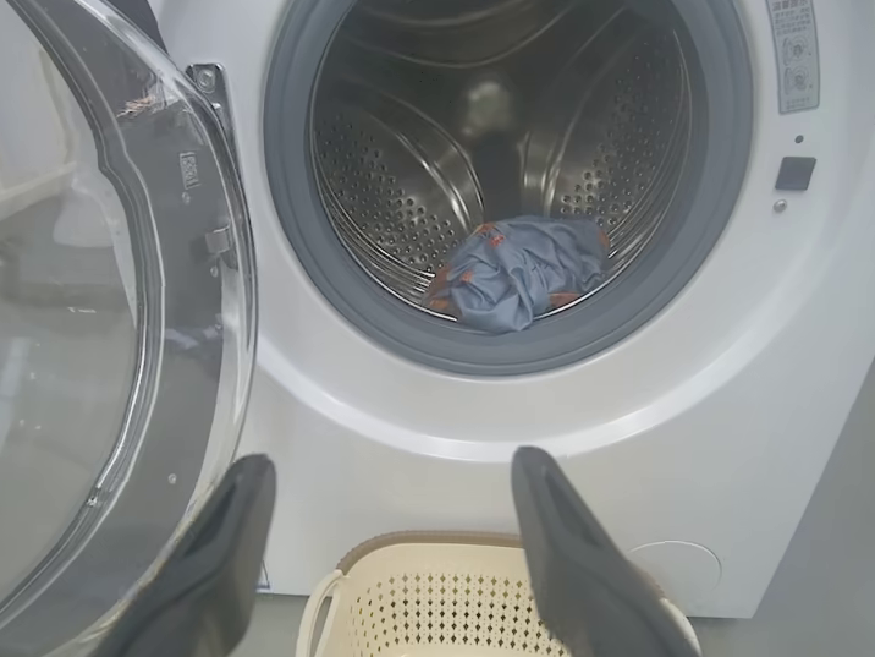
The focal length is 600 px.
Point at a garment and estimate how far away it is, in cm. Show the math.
Pixel: (527, 262)
Opposite edges: (441, 311), (596, 224)
Apparent size = sqrt((596 - 441)^2 + (311 - 224)^2) = 178 px
Real size: about 17.1 cm
Depth = focal length * real size / apparent size = 600 * 17.1 / 178 = 57.6 cm
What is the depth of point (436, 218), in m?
0.755
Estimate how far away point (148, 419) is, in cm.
34.3
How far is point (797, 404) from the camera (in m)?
0.467
